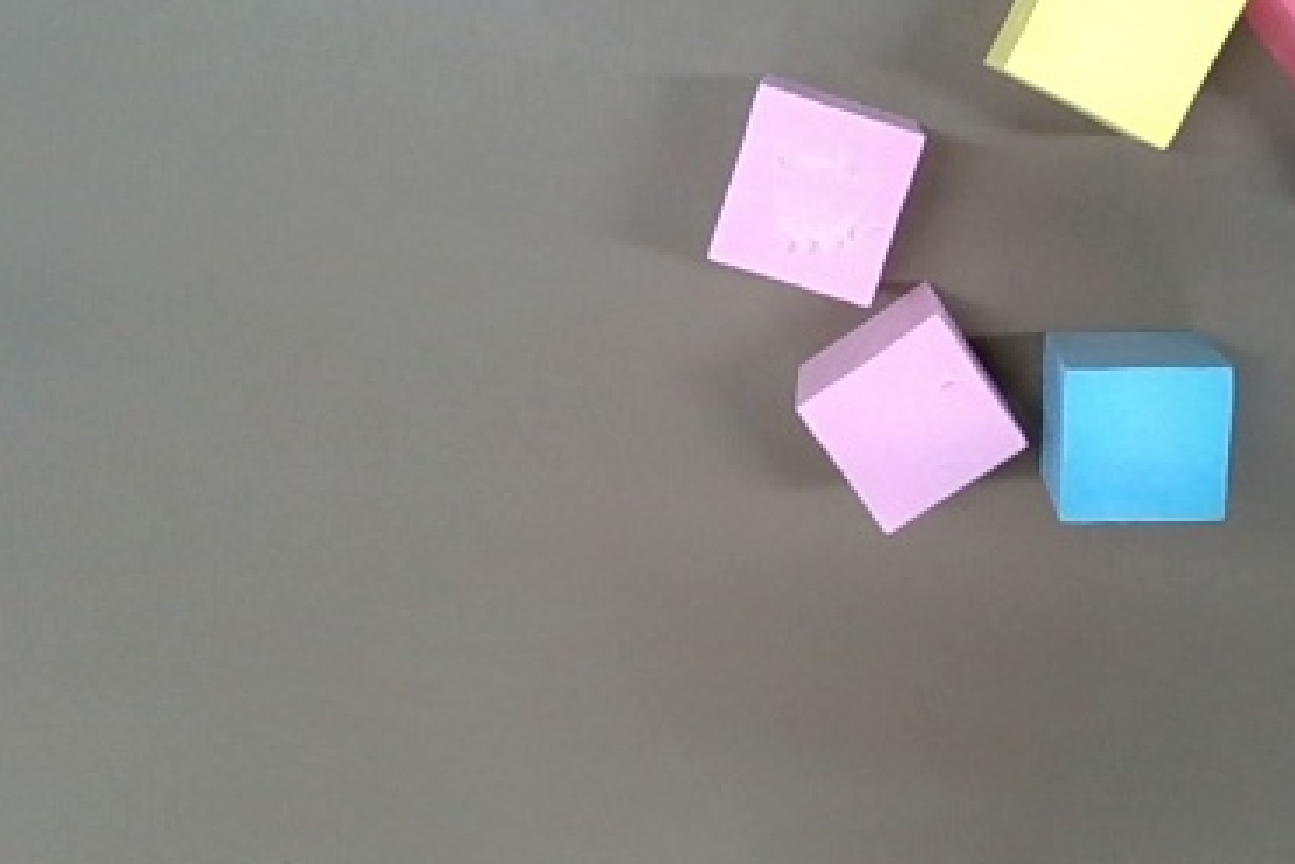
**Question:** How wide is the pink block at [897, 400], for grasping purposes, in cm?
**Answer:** 6.3

